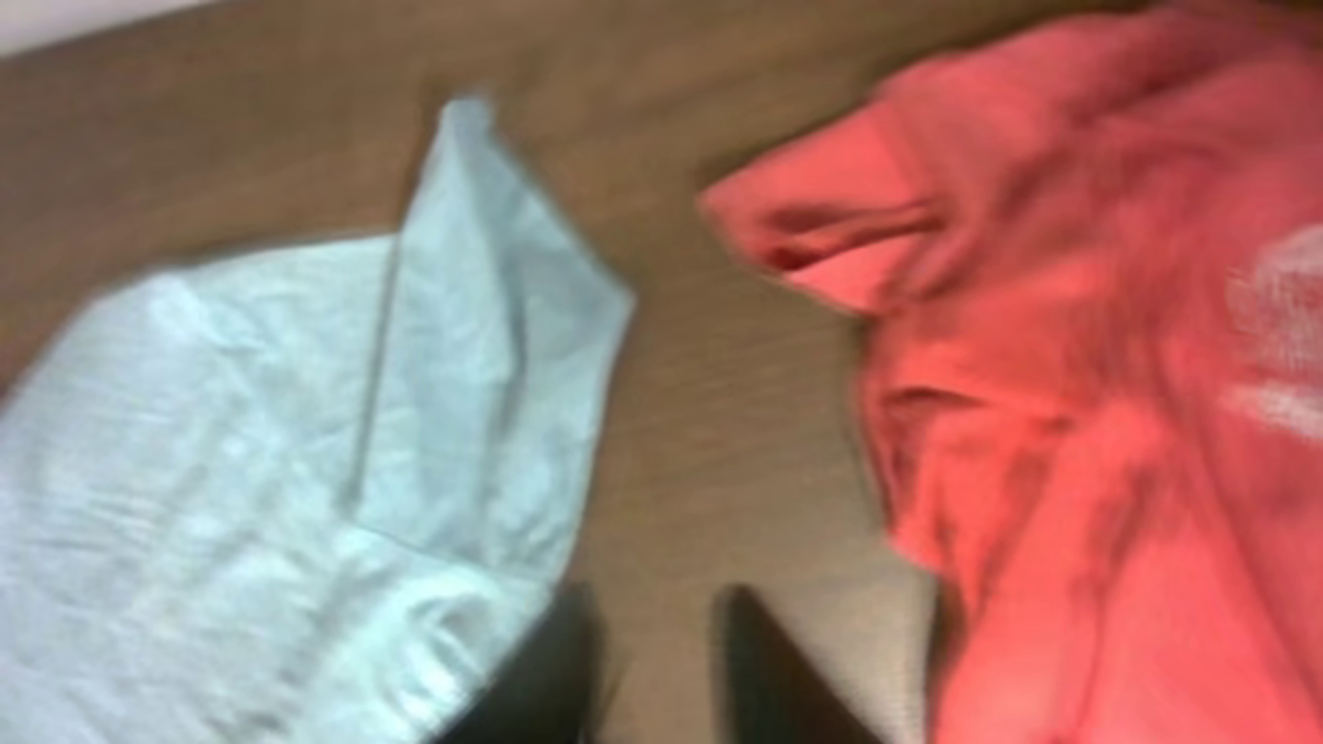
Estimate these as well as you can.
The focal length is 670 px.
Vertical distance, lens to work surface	0.303 m
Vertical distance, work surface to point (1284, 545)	0.022 m
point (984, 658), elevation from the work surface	0.017 m
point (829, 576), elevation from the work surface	0.000 m
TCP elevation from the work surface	0.208 m
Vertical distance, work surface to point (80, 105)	0.000 m
